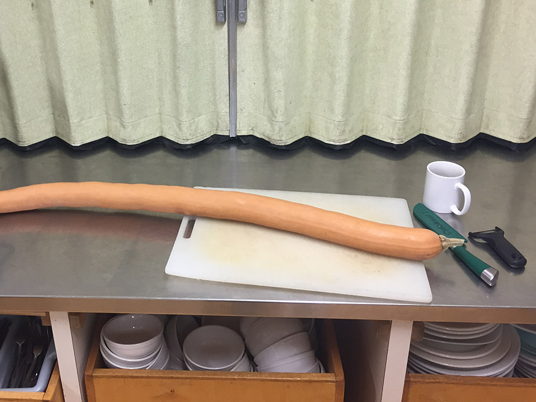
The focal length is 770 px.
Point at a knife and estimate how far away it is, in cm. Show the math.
Location: (457, 250)
Edges: (416, 204), (495, 282)
Size in the image = √((495 - 416)² + (282 - 204)²) = 111 px
Physical size ≈ 19.2 cm
Depth = focal length × physical size / size in the image = 770 × 19.2 / 111 = 133.2 cm
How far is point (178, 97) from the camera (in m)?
1.674
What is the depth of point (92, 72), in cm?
170.1
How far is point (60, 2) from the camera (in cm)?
162.4
